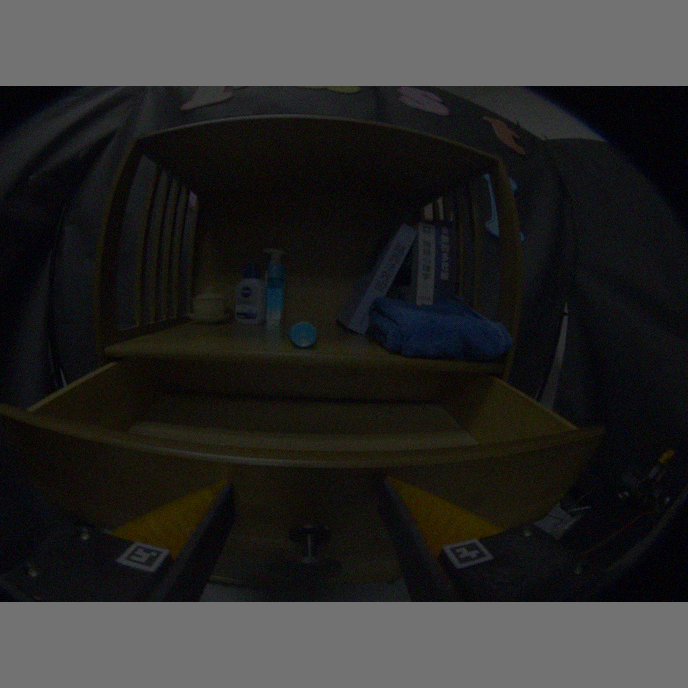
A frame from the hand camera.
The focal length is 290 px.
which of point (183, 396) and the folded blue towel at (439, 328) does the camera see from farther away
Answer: Point (183, 396)
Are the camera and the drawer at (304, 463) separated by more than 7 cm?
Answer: Yes
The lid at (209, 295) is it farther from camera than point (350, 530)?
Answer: Yes
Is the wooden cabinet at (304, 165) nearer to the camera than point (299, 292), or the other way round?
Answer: The wooden cabinet at (304, 165)
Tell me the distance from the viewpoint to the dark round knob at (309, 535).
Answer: Around 12.5 cm
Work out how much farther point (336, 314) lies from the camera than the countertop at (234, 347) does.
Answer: Around 35.9 cm
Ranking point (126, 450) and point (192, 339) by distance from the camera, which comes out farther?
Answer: Point (192, 339)
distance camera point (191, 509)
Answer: Around 9.1 cm
